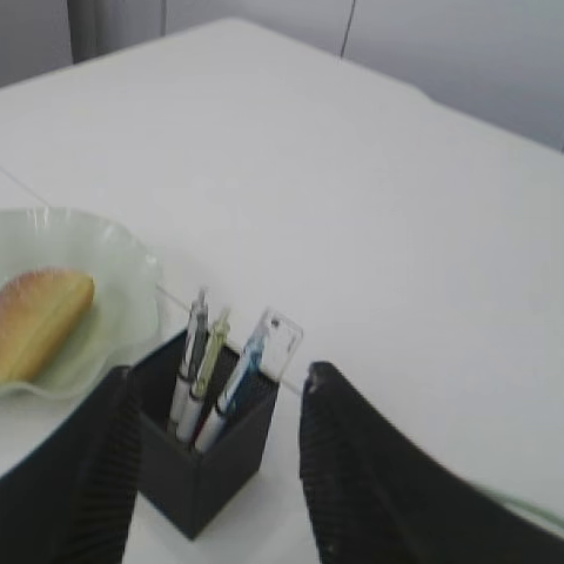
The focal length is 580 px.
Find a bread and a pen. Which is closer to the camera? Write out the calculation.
Bread: at (39, 306), depth: about 44.3 cm
Pen: at (199, 311), depth: about 36.2 cm
Comparison: 36.2 < 44.3
Closer to the camera: pen
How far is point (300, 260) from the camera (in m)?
0.593
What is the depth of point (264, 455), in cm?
42.4
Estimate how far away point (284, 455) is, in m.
0.424
